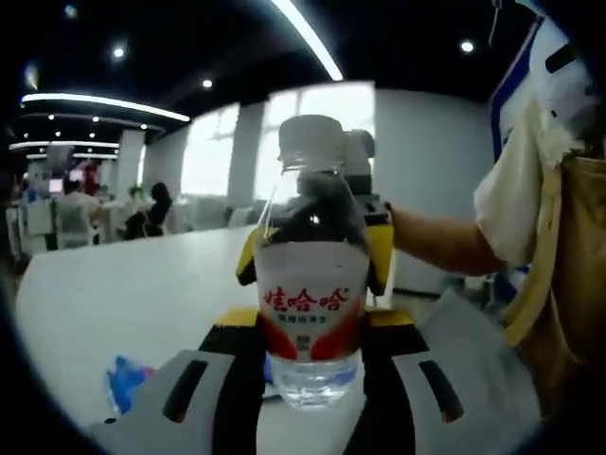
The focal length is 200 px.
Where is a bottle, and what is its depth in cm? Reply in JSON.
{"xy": [310, 246], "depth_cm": 7.2}
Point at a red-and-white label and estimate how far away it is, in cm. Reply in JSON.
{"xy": [310, 282], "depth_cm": 7.5}
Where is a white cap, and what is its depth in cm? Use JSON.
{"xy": [308, 136], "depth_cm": 8.3}
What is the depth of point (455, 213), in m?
1.859
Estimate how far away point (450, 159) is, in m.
1.832
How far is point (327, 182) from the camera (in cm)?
8.2
